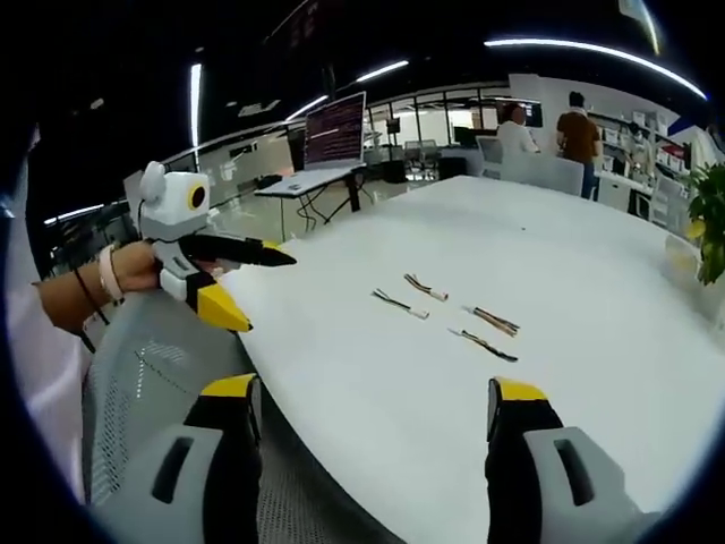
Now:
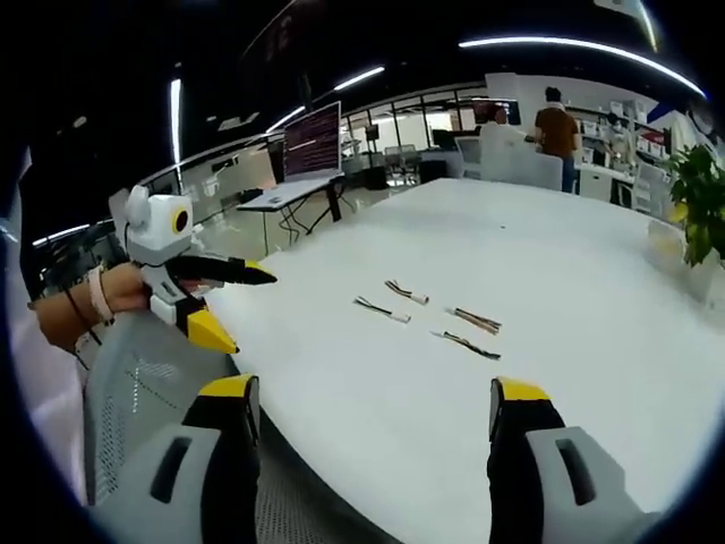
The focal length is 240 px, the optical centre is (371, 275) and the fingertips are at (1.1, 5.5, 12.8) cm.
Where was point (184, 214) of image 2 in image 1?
[200, 190]
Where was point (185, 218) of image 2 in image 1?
[201, 194]
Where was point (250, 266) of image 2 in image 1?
[268, 247]
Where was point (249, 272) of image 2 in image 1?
[267, 253]
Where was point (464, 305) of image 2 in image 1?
[483, 305]
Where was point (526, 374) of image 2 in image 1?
[534, 377]
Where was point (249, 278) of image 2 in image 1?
[266, 259]
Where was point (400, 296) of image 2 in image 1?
[419, 291]
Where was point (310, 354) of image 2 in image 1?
[324, 343]
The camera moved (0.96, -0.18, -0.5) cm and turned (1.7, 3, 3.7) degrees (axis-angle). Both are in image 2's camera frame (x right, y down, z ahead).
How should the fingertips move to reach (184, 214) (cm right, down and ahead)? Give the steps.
In image 1: (200, 190)
Lens distortion: too large to triangulate
Depth by eye ≈ 18.9 cm
Right of the camera ≈ -19.7 cm
Down from the camera ≈ -6.4 cm
Offset = (right, down, depth) − fingertips = (-19.7, -6.4, 18.9) − (1.1, 5.5, 12.8) = (-20.8, -11.9, 6.1) cm
Between the fingers? no
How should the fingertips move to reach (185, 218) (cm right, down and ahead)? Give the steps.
In image 1: (201, 194)
Lens distortion: too large to triangulate
Depth by eye ≈ 19.2 cm
Right of the camera ≈ -19.7 cm
Down from the camera ≈ -6.1 cm
Offset = (right, down, depth) − fingertips = (-19.7, -6.1, 19.2) − (1.1, 5.5, 12.8) = (-20.8, -11.6, 6.4) cm
Between the fingers? no
